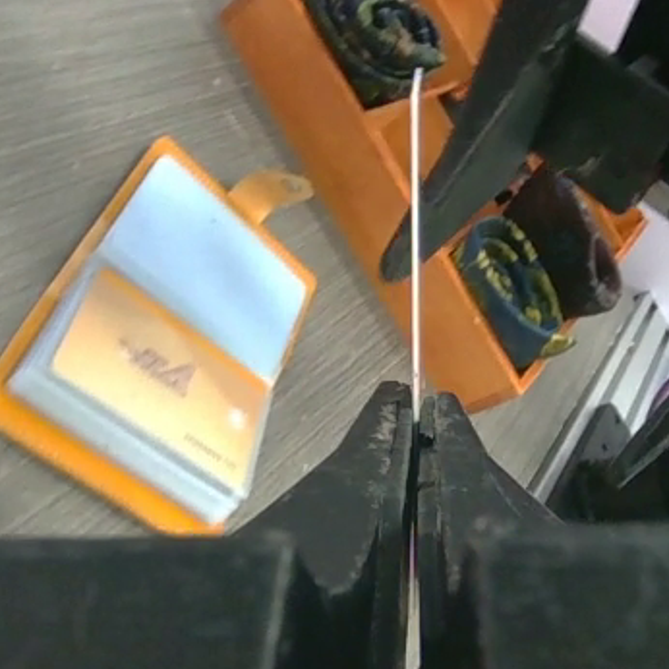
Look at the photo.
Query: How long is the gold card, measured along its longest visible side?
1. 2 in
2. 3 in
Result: 2
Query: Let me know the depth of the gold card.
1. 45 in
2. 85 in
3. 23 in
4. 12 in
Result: 4
